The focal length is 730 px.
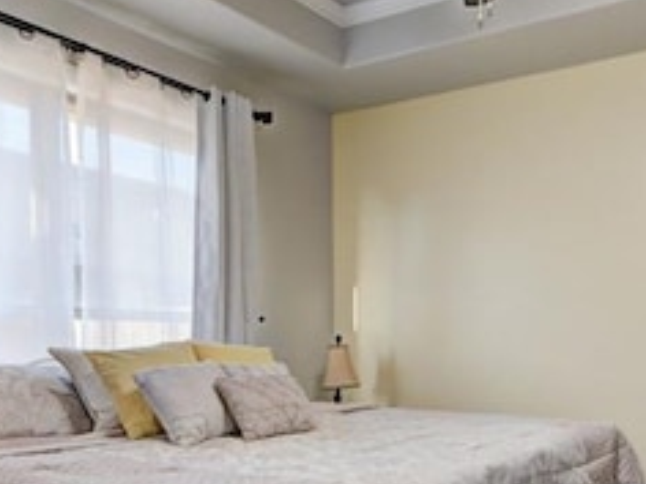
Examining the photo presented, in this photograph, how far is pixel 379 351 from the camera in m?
4.67

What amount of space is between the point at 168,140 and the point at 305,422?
69.3 inches

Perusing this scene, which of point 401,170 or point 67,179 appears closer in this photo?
point 67,179

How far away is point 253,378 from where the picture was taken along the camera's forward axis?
2911mm

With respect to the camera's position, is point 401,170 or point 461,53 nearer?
point 461,53

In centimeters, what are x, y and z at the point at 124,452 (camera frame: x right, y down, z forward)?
(-59, 67, 237)

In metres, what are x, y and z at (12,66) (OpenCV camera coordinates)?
(-1.18, -0.65, 3.43)

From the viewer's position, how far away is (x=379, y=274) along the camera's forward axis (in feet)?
15.5

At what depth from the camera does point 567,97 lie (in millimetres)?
3955

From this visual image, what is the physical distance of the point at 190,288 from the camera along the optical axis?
13.1 ft

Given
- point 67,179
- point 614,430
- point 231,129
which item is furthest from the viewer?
point 231,129

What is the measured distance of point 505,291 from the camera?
4.09 meters

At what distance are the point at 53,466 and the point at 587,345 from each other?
264 centimetres

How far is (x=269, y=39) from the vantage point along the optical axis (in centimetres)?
398

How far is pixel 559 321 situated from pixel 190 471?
245cm

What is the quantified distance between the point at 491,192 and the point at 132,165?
6.15ft

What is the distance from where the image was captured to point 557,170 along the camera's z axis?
3.95m

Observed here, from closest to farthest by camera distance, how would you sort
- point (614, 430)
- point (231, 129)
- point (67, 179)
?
point (614, 430), point (67, 179), point (231, 129)

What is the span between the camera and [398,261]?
4631 mm

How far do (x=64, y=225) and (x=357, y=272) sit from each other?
6.30 feet

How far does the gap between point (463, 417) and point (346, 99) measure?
241 cm

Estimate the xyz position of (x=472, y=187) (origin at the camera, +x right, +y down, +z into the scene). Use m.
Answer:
(0.90, -0.31, 4.32)

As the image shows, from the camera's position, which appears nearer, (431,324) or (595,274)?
(595,274)
